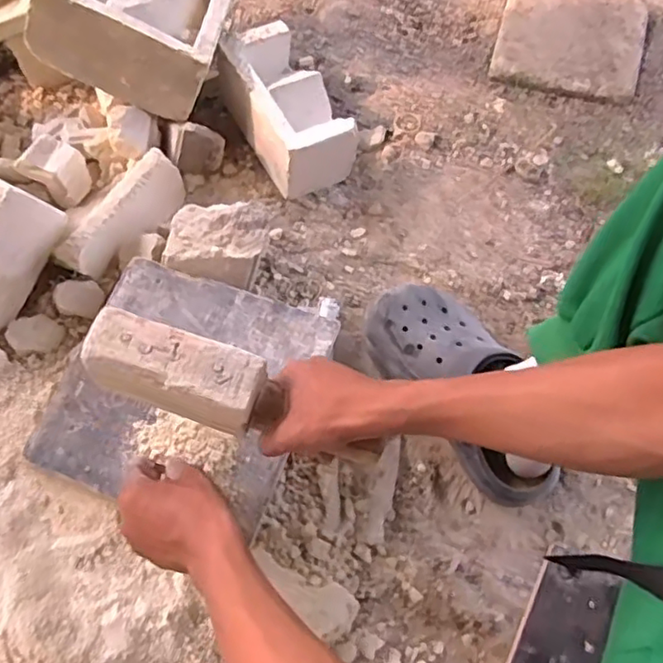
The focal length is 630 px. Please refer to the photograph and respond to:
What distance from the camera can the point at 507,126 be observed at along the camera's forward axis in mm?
884

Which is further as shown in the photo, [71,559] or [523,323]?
[523,323]

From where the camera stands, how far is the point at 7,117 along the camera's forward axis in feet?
2.873

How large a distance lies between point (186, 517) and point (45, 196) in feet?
1.629

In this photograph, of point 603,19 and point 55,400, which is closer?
point 55,400

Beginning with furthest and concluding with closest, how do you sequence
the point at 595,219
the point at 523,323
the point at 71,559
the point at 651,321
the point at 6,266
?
the point at 595,219, the point at 523,323, the point at 6,266, the point at 71,559, the point at 651,321

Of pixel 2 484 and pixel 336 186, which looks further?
pixel 336 186

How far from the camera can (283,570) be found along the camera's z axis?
0.603m

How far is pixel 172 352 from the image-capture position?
488 mm

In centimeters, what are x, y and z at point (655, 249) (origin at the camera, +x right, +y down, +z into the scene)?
(23.0, -5.8, 45.0)

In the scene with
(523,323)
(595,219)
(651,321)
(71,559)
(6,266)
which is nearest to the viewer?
(651,321)

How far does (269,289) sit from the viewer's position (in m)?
0.775

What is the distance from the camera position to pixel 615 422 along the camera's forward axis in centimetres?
37.6

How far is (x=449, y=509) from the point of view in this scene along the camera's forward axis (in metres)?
0.676

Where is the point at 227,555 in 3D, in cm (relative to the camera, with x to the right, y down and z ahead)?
(-7.1, 15.3, 43.4)

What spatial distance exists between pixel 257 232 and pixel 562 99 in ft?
1.603

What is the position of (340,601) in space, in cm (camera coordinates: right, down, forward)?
(0.8, 25.8, 60.5)

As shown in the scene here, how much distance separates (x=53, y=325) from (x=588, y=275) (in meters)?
0.558

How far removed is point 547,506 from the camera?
0.687m

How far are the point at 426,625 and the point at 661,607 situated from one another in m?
0.296

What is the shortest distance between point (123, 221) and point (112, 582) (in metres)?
0.386

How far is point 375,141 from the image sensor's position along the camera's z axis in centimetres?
85.9

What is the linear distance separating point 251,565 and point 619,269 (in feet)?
1.136
